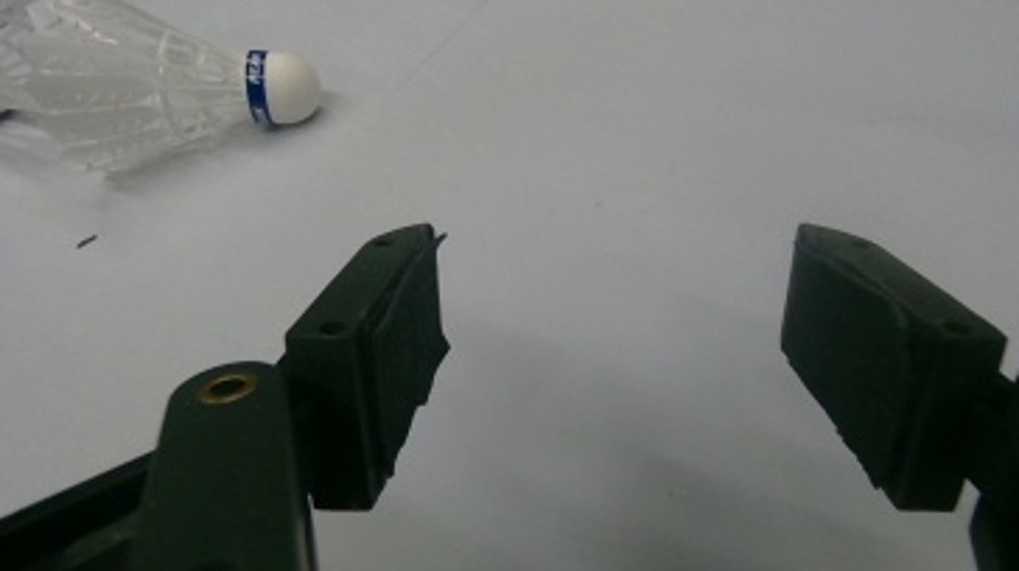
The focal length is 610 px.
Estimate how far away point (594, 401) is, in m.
0.137
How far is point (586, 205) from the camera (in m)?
0.180
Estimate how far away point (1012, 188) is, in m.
0.168
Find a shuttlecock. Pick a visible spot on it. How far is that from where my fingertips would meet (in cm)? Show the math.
Where the fingertips would meet: pixel (612, 298), depth ≈ 11.2 cm
Shuttlecock: pixel (141, 85), depth ≈ 19.4 cm
Forward = object depth − fingertip depth = 19.4 − 11.2 = 8.2 cm
Right of the fingertips ≈ -14.5 cm
Down from the fingertips ≈ -6.2 cm
Distance = √(forward² + right² + down²) = √(8.2² + (-14.5)² + (-6.2)²) = 17.8 cm
